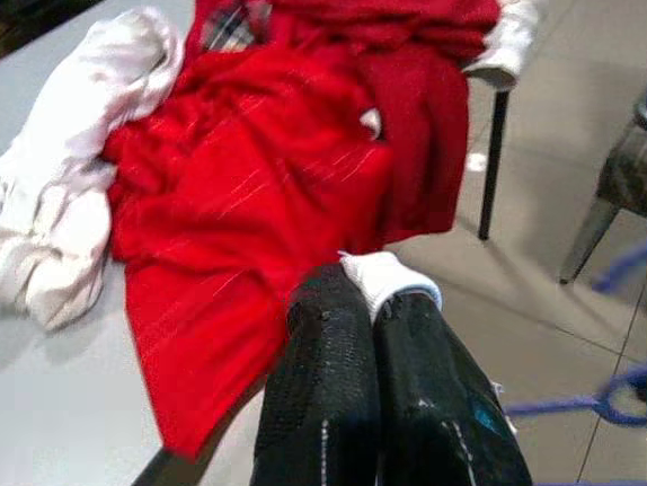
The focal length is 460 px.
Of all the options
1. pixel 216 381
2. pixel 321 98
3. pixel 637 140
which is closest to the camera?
pixel 216 381

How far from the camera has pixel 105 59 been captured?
0.476 metres

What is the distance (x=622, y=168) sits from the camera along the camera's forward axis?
813 mm

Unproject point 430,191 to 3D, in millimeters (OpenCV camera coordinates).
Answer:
(118, -57, 506)

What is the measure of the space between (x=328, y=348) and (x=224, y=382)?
25.9 cm

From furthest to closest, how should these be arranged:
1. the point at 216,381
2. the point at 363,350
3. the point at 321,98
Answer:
the point at 321,98 > the point at 216,381 > the point at 363,350

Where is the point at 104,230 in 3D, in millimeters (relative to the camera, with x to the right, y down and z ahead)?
(-186, -10, 386)

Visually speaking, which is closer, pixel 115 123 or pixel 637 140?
pixel 115 123

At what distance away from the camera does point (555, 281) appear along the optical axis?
115.4 cm

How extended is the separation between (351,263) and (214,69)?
433mm

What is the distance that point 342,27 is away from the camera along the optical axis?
0.444 meters

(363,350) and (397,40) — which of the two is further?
(397,40)

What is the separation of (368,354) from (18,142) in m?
0.497

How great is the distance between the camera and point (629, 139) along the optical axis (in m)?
0.814

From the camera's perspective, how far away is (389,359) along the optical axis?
0.065 metres

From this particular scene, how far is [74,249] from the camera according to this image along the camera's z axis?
36.6 cm

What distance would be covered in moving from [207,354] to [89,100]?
0.298 m

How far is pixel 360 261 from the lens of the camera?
0.297 ft

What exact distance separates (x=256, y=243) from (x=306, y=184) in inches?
2.53

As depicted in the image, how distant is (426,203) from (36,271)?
384mm

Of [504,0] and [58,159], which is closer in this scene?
[58,159]

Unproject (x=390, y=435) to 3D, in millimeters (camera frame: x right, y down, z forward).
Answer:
(9, 26, 60)

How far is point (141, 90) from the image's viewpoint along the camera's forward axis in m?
0.486
